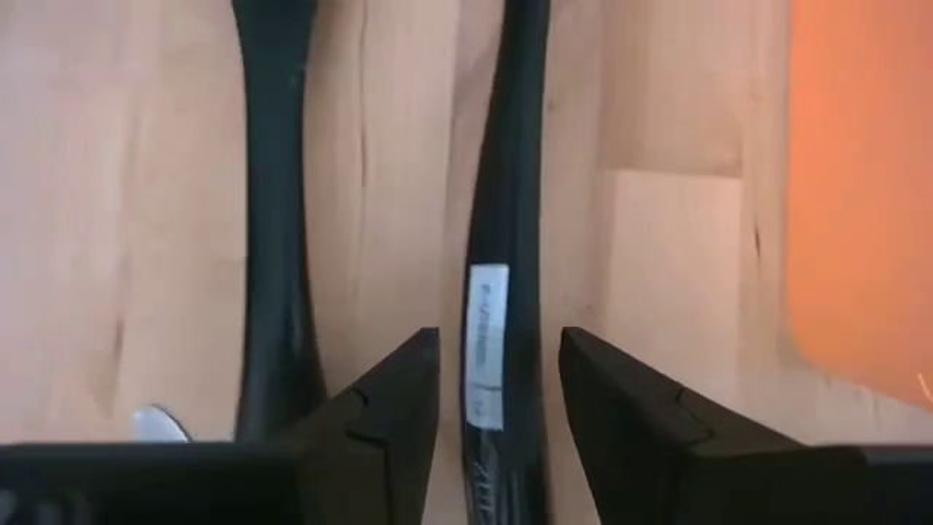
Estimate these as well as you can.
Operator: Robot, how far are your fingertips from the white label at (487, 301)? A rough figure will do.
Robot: 0.01m
